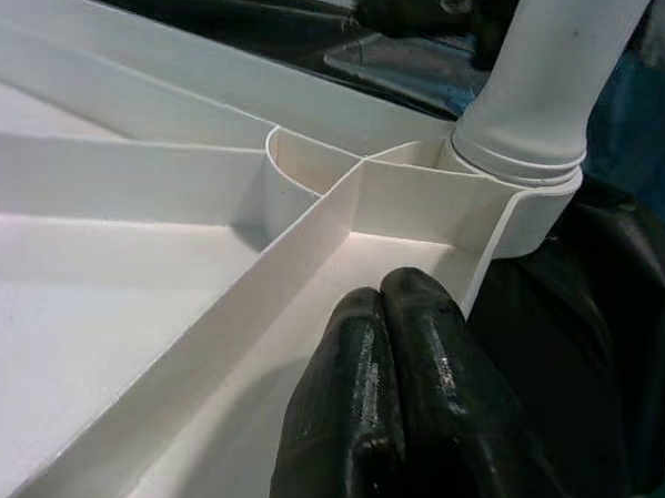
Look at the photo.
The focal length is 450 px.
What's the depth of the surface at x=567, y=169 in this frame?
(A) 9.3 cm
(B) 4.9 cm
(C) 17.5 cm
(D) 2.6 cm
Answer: C
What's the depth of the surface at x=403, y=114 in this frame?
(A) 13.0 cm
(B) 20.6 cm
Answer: B
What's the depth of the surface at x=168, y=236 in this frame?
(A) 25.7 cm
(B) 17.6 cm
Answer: B
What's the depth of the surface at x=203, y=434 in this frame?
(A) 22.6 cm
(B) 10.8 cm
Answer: B
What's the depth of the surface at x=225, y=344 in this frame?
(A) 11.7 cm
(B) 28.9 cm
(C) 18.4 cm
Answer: A
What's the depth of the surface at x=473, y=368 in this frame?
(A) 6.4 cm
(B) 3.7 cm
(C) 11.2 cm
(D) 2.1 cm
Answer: A
